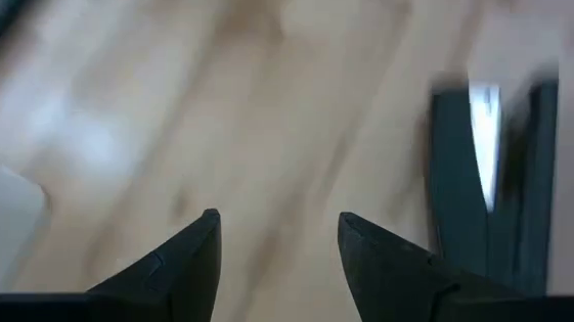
left or right the blurred stapler located at (487, 184) ... right
